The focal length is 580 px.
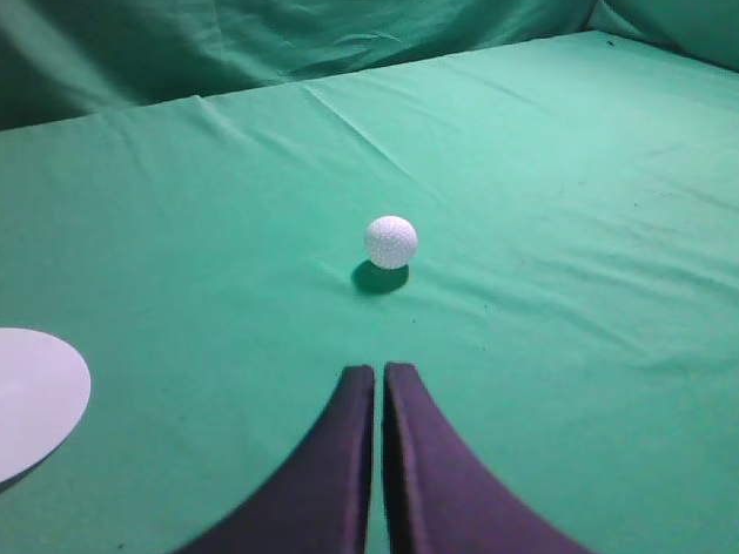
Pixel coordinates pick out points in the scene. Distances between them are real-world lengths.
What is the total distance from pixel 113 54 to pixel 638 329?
618 mm

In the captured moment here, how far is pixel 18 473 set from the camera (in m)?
0.299

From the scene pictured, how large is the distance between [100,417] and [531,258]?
31.5 cm

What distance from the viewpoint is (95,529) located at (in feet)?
0.919

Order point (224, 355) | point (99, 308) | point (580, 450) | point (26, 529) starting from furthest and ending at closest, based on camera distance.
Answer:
point (99, 308) → point (224, 355) → point (580, 450) → point (26, 529)

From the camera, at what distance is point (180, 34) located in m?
0.683

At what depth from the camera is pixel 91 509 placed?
287mm

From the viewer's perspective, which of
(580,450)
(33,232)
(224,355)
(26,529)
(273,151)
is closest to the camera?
(26,529)

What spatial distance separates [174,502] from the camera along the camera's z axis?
0.956ft

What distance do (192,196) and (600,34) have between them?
75.4cm

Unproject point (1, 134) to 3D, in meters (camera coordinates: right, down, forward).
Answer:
(-0.388, -0.151, 0.612)

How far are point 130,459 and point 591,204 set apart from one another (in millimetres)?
414

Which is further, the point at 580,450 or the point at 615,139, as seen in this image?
the point at 615,139

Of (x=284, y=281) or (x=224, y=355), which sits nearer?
(x=224, y=355)

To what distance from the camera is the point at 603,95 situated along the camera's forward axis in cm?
72.0

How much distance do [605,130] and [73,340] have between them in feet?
1.837

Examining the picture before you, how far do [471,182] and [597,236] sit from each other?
0.128 meters

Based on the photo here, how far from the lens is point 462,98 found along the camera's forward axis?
713mm

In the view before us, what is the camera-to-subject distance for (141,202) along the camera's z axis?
509mm

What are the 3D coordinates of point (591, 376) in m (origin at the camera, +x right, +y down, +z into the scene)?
(0.135, 0.060, 0.356)

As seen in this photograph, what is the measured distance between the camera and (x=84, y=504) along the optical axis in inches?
11.42

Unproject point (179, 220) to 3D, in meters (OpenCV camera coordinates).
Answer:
(-0.161, -0.048, 0.488)

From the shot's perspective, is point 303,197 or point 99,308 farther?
point 303,197
